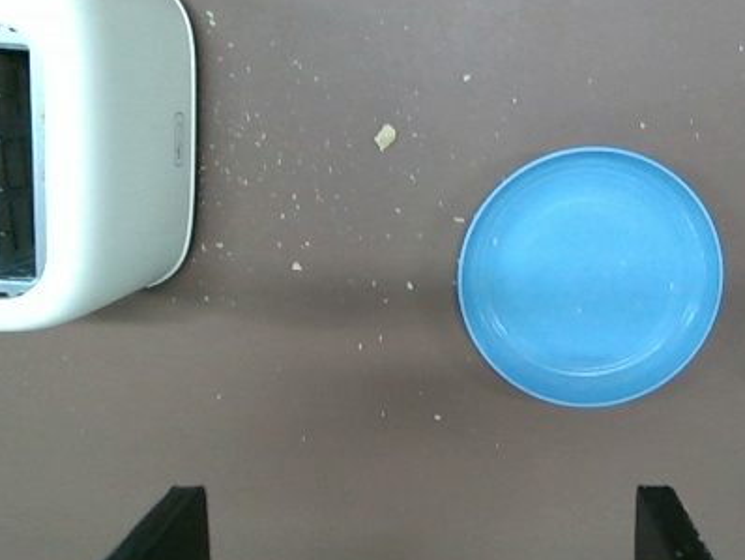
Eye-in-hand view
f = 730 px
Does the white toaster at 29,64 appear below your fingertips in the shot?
No.
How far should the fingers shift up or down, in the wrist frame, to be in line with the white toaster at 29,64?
5.2 inches up.
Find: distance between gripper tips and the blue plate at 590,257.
16.1 inches.
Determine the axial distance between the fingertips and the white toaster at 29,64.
10.0 inches.
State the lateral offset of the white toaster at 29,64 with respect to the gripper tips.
9.4 inches to the left.
